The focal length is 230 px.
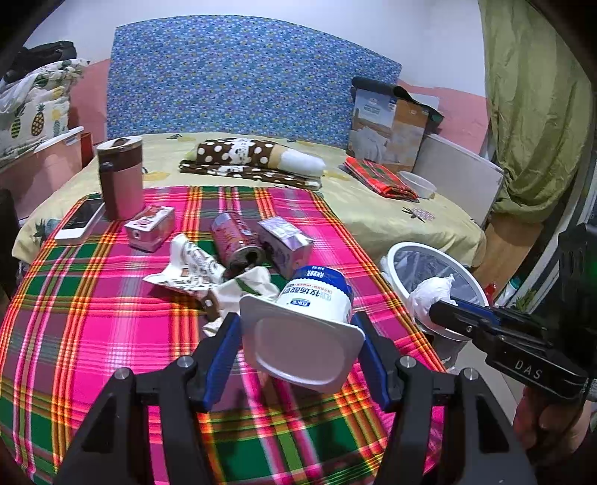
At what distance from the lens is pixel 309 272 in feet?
0.464

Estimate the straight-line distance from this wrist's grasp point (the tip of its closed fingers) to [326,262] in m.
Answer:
0.210

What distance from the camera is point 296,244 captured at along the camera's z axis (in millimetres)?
267

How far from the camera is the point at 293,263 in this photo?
271 millimetres

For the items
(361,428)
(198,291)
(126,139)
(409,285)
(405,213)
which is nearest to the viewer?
(361,428)

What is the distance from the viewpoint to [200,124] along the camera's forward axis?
1115 mm

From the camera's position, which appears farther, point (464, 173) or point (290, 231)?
point (464, 173)

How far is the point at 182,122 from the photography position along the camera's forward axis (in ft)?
3.504

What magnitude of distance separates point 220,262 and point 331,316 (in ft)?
0.703

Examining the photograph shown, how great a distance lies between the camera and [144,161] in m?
0.721

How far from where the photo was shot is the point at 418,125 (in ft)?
3.423

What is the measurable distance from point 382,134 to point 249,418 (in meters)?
1.346

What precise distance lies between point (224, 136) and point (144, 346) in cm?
123.2

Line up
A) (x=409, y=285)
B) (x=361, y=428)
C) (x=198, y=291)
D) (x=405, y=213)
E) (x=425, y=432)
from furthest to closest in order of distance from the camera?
(x=405, y=213)
(x=409, y=285)
(x=198, y=291)
(x=361, y=428)
(x=425, y=432)

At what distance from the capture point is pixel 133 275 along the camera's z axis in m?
0.236

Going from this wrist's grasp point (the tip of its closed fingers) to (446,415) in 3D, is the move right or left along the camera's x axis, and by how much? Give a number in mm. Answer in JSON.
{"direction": "right", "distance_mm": 56}

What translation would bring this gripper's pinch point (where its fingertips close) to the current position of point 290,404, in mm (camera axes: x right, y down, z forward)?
(-4, 90, 37)

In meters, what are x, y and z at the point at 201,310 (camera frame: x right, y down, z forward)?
(-0.100, 0.056, 0.225)

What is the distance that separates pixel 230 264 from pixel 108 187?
0.225 meters

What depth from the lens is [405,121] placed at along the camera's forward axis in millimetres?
1008

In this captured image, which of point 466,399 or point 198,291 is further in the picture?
point 198,291

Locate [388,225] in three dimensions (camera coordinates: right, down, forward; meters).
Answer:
(0.297, -0.103, 0.687)

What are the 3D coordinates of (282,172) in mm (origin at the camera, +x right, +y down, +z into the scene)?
(-44, -292, 752)

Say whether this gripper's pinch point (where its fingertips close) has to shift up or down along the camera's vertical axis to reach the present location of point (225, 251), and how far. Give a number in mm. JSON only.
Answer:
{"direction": "up", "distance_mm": 42}

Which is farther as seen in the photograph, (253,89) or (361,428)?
(253,89)

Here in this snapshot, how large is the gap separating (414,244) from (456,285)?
0.447 ft

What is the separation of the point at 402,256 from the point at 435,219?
0.576 m
